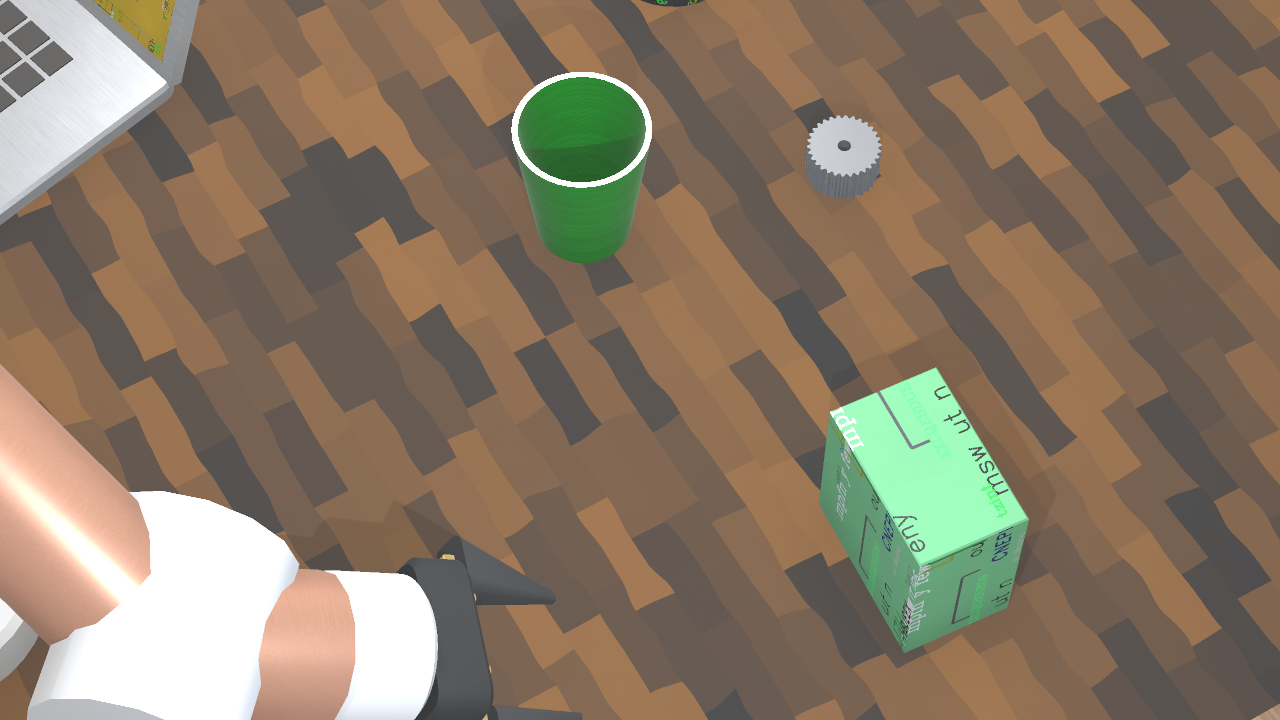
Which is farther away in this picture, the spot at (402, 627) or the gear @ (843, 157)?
the gear @ (843, 157)

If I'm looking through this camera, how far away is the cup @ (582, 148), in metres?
1.54 m

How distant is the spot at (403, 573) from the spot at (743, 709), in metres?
0.21 m

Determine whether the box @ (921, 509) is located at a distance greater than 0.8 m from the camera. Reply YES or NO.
YES

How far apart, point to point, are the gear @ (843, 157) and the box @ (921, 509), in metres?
0.25 m

